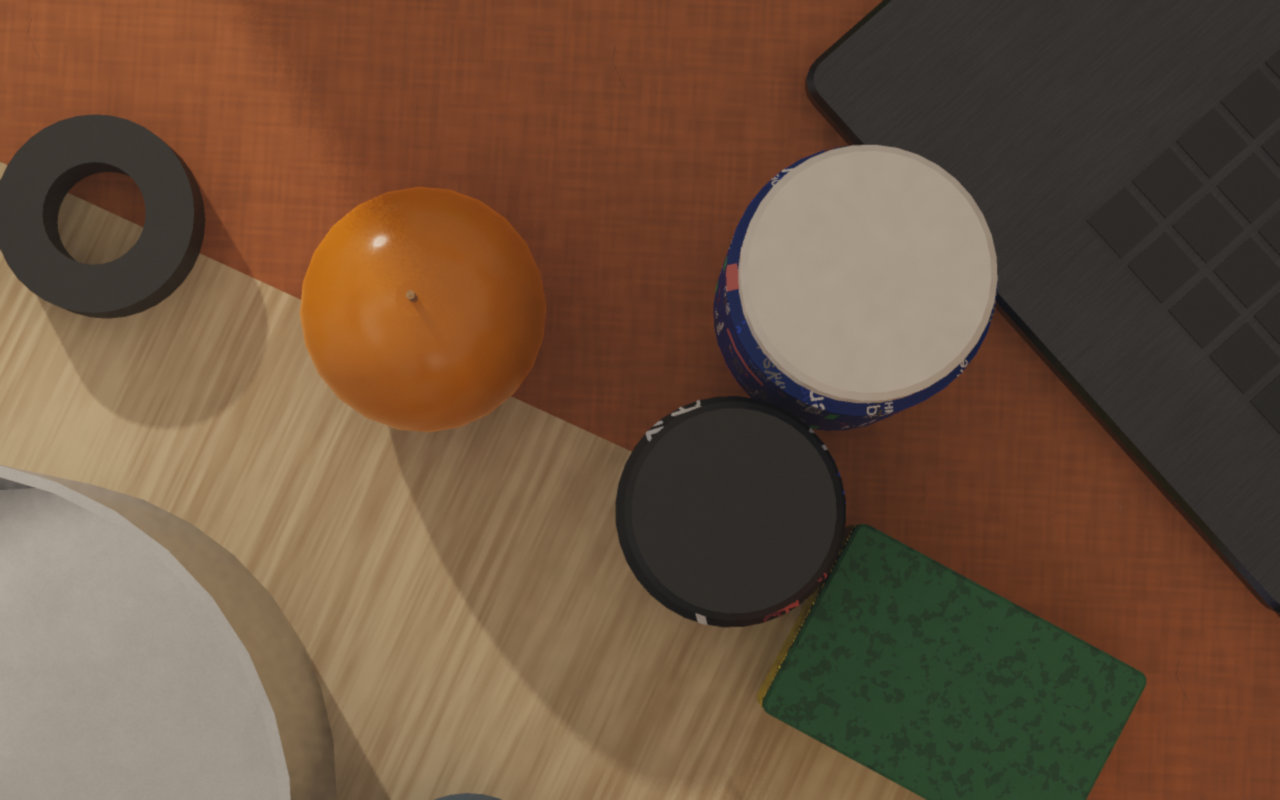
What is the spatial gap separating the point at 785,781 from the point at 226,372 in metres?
0.219

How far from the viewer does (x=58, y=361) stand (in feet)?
2.379

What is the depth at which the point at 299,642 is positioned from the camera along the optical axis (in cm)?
71.5

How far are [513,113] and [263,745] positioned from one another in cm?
21.5

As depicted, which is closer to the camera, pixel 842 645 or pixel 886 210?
pixel 886 210

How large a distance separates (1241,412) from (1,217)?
0.391 m

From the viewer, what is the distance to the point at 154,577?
71.7 cm

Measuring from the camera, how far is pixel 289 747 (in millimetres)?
618

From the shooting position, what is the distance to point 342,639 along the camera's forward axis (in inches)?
28.36

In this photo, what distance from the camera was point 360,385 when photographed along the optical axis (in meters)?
0.669

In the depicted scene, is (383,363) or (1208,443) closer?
(383,363)

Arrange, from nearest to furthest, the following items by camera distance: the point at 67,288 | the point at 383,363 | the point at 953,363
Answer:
the point at 953,363, the point at 383,363, the point at 67,288

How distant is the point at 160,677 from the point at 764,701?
190mm

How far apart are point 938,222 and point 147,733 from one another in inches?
11.70

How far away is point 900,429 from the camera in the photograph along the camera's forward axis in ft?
2.382

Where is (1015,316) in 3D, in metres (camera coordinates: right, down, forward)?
(0.118, -0.026, 0.717)

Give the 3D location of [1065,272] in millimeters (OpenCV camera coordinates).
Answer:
(134, -40, 717)

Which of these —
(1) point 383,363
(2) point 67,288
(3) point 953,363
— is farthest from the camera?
(2) point 67,288

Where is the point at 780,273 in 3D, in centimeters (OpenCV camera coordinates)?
(3.8, -3.4, 61.1)

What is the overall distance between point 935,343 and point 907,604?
0.109m

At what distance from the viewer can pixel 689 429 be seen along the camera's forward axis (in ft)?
2.054

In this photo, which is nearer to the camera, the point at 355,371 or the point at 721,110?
the point at 355,371

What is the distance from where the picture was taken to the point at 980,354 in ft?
2.387
